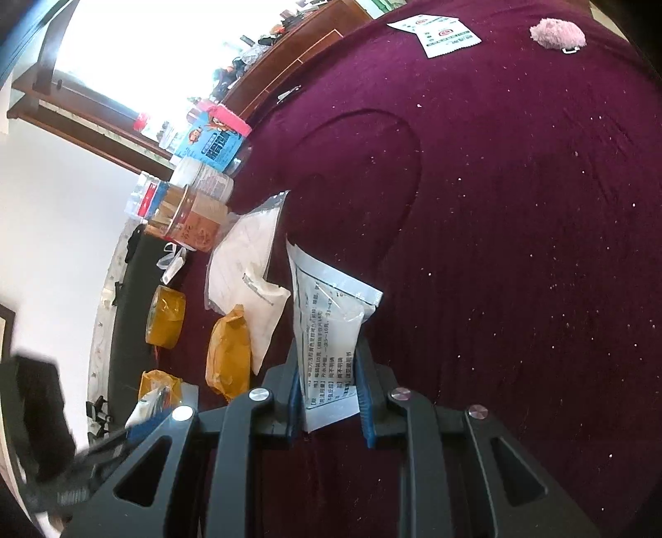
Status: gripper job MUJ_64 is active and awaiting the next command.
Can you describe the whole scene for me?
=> A dark gripper reaches over a deep purple-red cloth scattered with small pale specks, with a white printed packet between its jaws. Plastic containers, packets and yellow-brown items sit along the left side, and a few small things lie farther back. Behind them are a white wall, wooden furniture and a bright window-like area.
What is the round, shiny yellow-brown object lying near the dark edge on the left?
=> It looks like a roll of tape.
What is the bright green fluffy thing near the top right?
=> It's fluffy, but pink rather than green.
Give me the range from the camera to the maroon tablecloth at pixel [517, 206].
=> Approximately 97 mm
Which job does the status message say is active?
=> MUJ_64
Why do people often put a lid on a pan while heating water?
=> A lid keeps heat in, so the water boils sooner.
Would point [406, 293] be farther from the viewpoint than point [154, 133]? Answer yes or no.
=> No
